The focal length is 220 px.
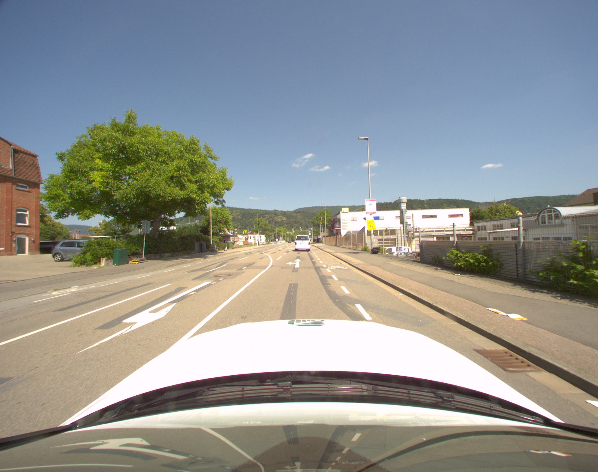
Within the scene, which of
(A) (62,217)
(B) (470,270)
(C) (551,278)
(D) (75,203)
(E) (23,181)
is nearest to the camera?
(C) (551,278)

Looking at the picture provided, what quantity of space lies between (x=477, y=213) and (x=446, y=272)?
7105cm

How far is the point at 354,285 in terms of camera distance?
7.44 meters

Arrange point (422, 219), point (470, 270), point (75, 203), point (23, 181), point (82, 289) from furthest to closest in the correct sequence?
point (422, 219) → point (23, 181) → point (75, 203) → point (82, 289) → point (470, 270)

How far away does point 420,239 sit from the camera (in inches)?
432

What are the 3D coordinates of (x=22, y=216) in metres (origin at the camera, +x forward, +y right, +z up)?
(26.47, -33.15, 2.08)

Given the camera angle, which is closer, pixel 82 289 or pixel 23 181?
pixel 82 289

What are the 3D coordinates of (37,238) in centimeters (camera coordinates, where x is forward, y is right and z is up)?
(2752, -3270, -43)

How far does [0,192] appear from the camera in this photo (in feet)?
79.9

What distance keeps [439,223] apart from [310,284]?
225 ft

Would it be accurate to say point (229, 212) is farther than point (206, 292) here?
Yes

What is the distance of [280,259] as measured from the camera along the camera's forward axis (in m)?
17.1

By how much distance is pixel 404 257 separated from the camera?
12.7 meters

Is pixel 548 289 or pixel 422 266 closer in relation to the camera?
pixel 548 289

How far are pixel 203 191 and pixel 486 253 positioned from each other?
61.7 feet

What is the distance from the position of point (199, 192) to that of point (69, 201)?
933 cm

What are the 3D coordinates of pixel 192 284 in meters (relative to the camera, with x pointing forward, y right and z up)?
(8.35, -4.11, -1.82)

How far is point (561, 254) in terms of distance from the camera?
4976mm

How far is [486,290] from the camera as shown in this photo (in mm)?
5574

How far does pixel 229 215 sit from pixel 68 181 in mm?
22087

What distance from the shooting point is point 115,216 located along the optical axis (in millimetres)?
19590

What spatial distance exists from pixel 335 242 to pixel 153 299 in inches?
1291

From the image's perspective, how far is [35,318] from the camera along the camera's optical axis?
5.13m
